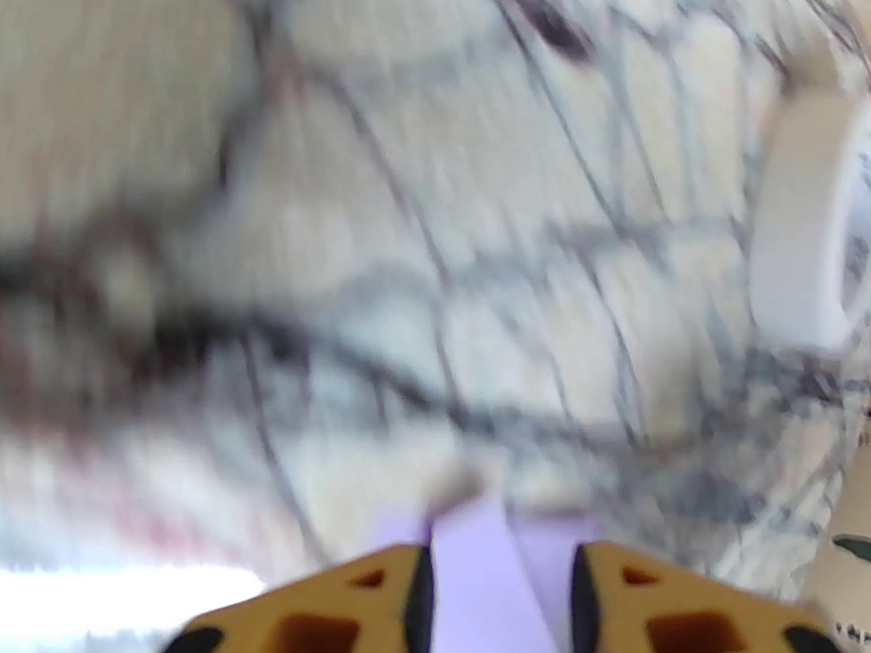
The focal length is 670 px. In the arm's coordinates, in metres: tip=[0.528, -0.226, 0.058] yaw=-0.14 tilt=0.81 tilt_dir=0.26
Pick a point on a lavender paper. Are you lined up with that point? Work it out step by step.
Lavender paper: pixel (484, 647)
Where the gripper would land, going straight down: (307, 442)
Error right in the picture ≈ 0.052 m
Error up in the picture ≈ -0.098 m
Picture right, in the arm's axes = (cos(yaw), sin(yaw)) = (cos(-0.14), sin(-0.14)) = (0.990, -0.140)
Picture up, in the arm's axes = (-sin(yaw), cos(yaw)) = (0.140, 0.990)
Move = error right × picture right + error up × picture up = 0.052 × (0.990, -0.140) + (-0.098) × (0.140, 0.990) = (0.038, -0.104) m
New position = tip + move = (0.528, -0.226) + (0.038, -0.104) = (0.566, -0.330) m
Distance to move = √(0.038² + (-0.104)²) = 0.111 m
Lined up (within 0.02 m)? 0.111 ≥ 0.02, so no
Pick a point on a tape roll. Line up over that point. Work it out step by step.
Tape roll: pixel (816, 229)
Where the gripper would land, going straight down: (307, 442)
Error right in the picture ≈ 0.195 m
Error up in the picture ≈ 0.023 m
Picture right, in the arm's axes = (cos(yaw), sin(yaw)) = (cos(-0.14), sin(-0.14)) = (0.990, -0.140)
Picture up, in the arm's axes = (-sin(yaw), cos(yaw)) = (0.140, 0.990)
Move = error right × picture right + error up × picture up = 0.195 × (0.990, -0.140) + 0.023 × (0.140, 0.990) = (0.196, -0.005) m
New position = tip + move = (0.528, -0.226) + (0.196, -0.005) = (0.724, -0.231) m
Distance to move = √(0.196² + (-0.005)²) = 0.196 m
Lined up to begin with (within 0.02 m)? 0.196 ≥ 0.02, so no
